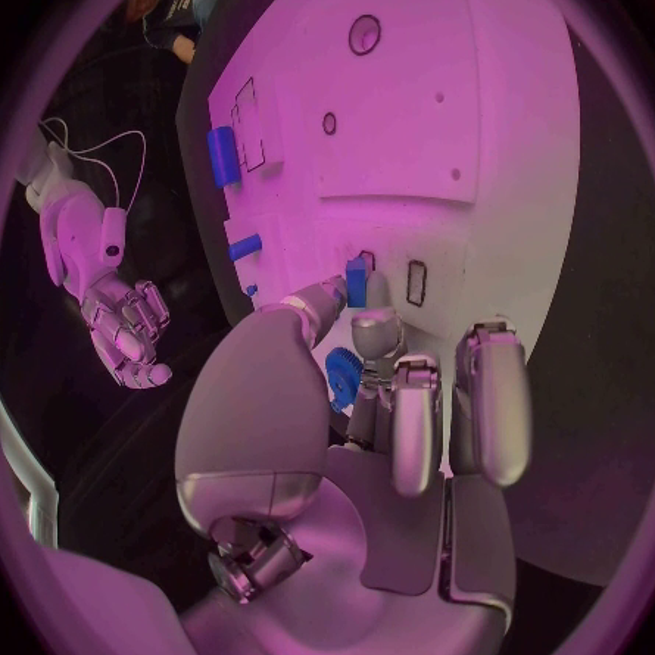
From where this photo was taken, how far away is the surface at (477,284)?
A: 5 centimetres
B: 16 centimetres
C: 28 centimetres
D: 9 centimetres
D: 9 centimetres
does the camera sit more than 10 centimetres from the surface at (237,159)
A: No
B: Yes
B: Yes
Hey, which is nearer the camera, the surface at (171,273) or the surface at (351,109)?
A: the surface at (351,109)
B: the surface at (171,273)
A: the surface at (351,109)
